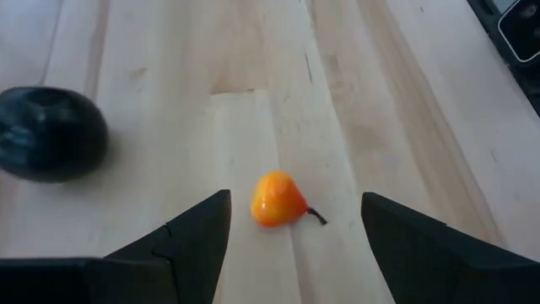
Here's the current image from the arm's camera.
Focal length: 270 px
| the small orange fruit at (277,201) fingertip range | 4.0 centimeters |
